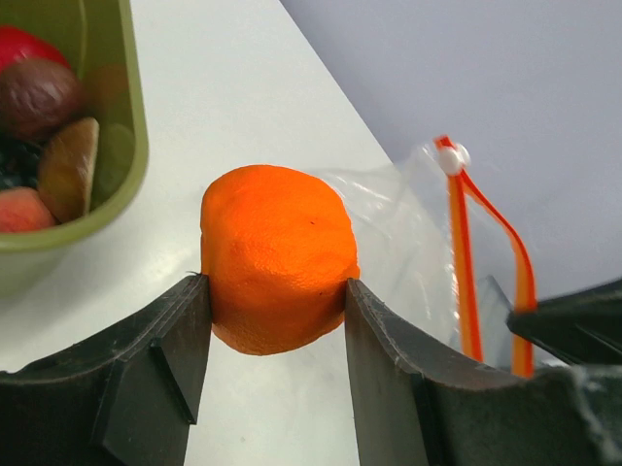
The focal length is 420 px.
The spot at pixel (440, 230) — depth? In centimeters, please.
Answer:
78.3 centimeters.
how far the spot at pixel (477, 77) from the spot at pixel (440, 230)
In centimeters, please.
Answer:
26.5 centimeters.
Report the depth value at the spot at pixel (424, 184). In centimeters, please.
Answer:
80.0 centimeters.
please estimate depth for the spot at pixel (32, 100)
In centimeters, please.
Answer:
26.2 centimeters.
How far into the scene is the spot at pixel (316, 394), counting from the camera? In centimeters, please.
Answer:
46.2 centimeters.
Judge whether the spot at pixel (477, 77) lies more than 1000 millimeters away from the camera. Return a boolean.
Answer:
False
